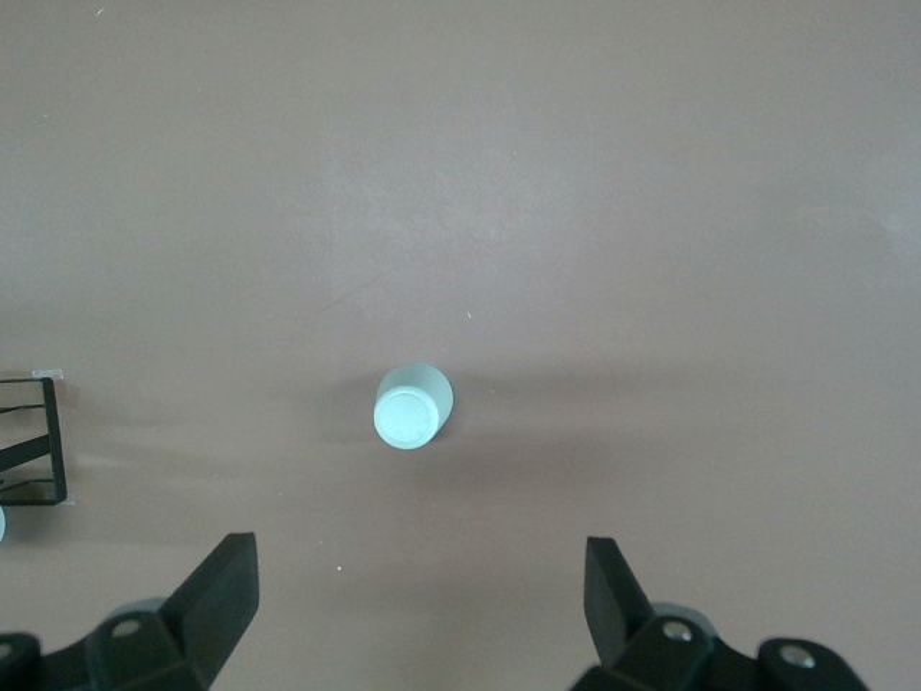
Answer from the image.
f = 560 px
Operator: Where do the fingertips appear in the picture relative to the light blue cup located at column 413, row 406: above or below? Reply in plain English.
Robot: The fingertips appear below the light blue cup located at column 413, row 406 in the picture.
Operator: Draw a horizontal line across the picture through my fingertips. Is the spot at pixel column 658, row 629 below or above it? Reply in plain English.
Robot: The spot at pixel column 658, row 629 appears below the fingertips in the picture.
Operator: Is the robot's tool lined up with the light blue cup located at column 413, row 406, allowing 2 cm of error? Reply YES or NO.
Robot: NO
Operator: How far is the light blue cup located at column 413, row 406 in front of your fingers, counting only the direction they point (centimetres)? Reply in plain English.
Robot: 31.1 cm from the fingertips.
